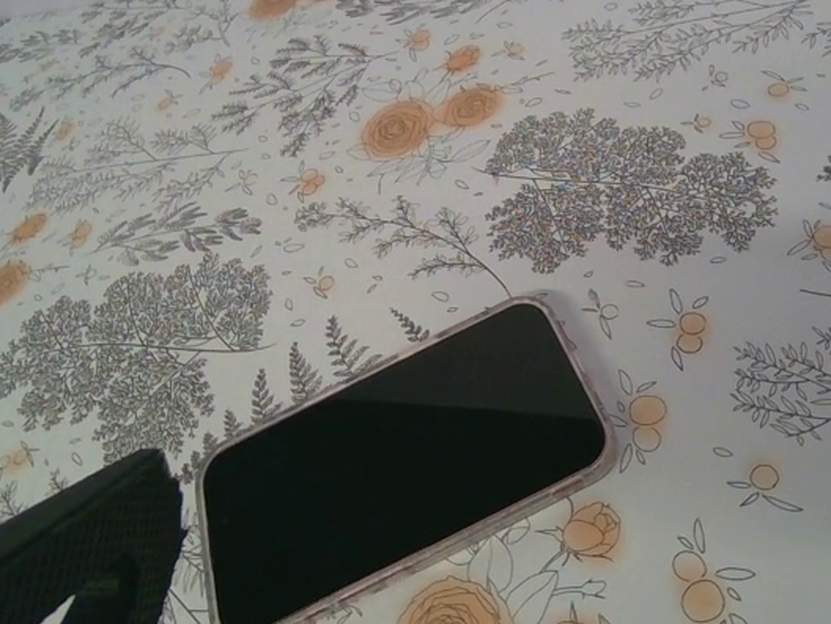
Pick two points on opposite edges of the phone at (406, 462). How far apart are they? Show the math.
True span ≈ 15.0 cm
Edges: (204, 564), (583, 375)
Span in pixels = √((583 - 204)² + (564 - 375)²) = 424 px
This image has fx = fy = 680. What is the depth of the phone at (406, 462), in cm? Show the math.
Depth = focal length × true span / span in pixels = 680 × 15.0 / 424 = 24.1 cm
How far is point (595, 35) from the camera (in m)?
0.350
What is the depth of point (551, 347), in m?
0.249
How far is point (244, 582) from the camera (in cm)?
23.0
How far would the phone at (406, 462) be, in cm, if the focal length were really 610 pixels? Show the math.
Depth = focal length × true span / span in pixels = 610 × 15.0 / 424 = 21.6 cm
